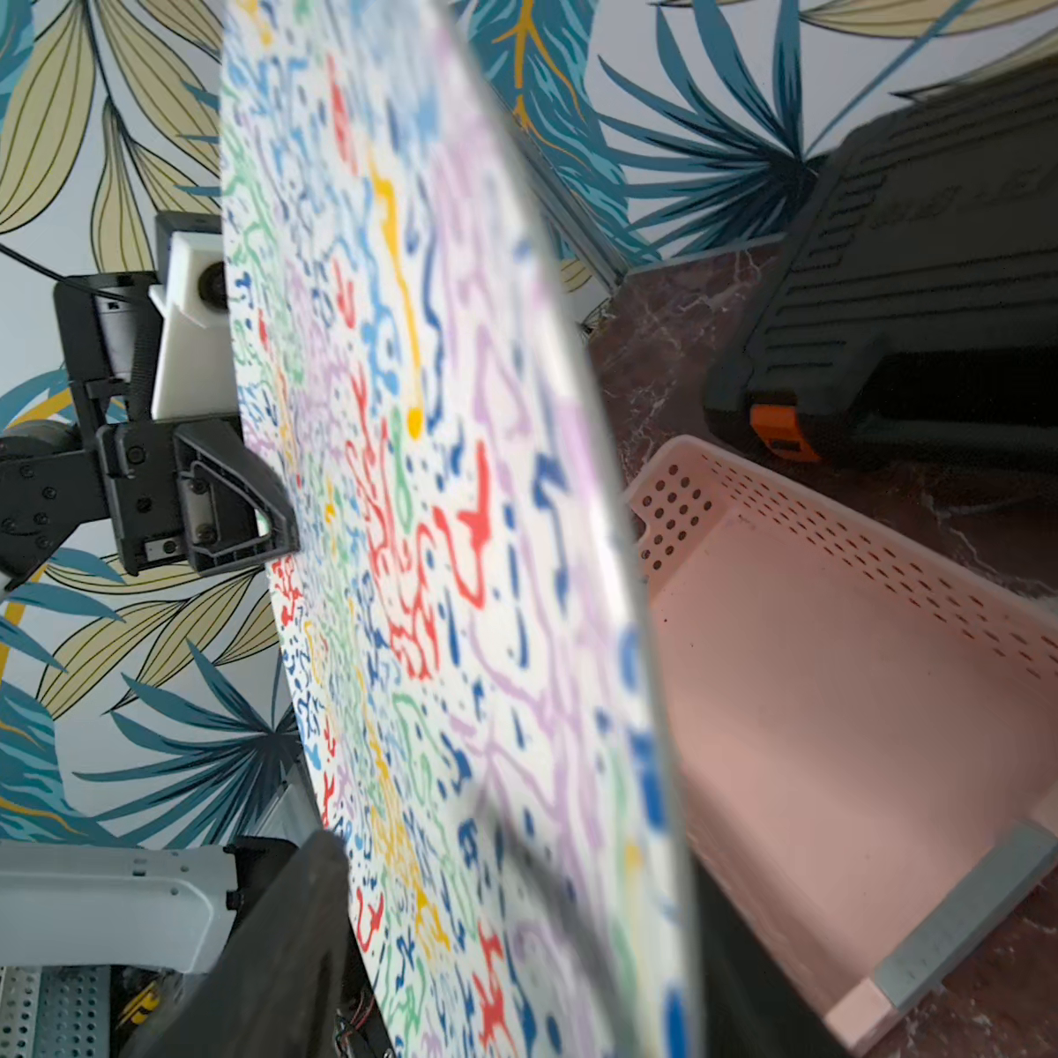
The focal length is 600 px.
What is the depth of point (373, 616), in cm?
14.2
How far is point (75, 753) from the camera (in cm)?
66.2
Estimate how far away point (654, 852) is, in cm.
5.5
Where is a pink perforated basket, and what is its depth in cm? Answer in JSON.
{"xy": [912, 733], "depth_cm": 32.0}
